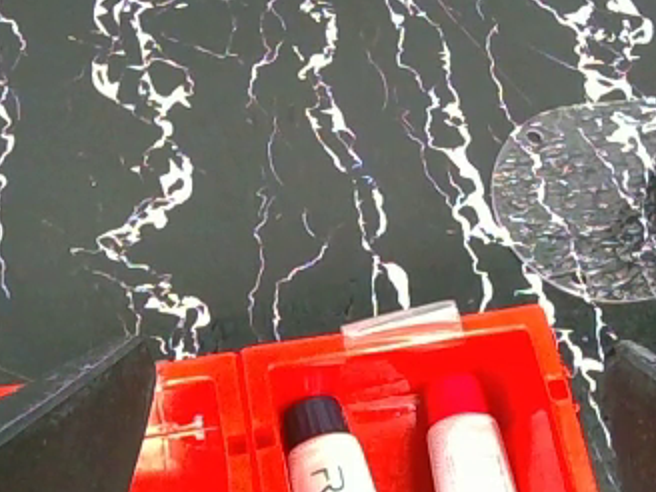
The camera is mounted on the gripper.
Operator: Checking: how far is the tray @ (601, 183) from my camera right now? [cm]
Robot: 41.6 cm
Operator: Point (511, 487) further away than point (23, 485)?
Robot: Yes
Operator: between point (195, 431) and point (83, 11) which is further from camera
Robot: Point (83, 11)
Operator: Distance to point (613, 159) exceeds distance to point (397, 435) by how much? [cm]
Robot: 7.3 cm
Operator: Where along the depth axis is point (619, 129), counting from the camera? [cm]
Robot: 43.1 cm
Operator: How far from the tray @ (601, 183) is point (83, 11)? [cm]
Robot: 30.5 cm
